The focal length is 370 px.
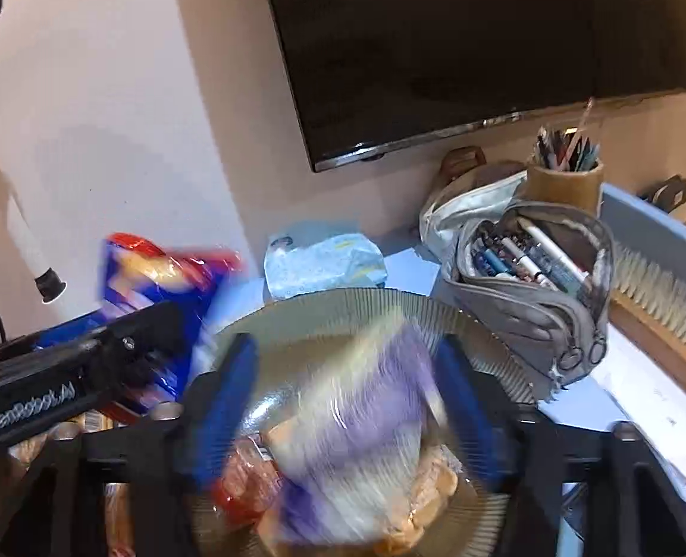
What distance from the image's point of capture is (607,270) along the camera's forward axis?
0.244 m

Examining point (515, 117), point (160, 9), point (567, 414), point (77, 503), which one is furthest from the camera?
point (515, 117)

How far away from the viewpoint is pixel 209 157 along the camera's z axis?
1.284 ft

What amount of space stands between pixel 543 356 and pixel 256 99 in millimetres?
389

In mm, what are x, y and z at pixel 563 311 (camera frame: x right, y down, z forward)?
(166, 28, 240)

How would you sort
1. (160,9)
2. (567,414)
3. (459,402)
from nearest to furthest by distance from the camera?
(459,402) < (567,414) < (160,9)

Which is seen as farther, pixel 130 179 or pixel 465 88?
pixel 130 179

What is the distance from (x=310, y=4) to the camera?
24.7cm

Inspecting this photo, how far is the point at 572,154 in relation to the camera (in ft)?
1.049

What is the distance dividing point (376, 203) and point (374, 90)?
7.75 inches

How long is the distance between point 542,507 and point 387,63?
13.49 inches

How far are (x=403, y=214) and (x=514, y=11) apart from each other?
1.033 feet

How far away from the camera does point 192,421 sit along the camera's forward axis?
72 millimetres

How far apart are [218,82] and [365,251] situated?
25.3cm

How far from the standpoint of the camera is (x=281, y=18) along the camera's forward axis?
0.249m

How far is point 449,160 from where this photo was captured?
18.14 inches

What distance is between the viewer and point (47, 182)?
33.3 cm

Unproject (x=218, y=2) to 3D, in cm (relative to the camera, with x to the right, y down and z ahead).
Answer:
(-13.6, -29.5, 29.4)

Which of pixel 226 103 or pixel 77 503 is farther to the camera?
pixel 226 103

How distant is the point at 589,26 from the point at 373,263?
439 mm

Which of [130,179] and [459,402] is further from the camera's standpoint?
[130,179]

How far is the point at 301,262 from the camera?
40.3cm

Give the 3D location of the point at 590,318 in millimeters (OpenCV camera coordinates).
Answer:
(197, 37, 243)
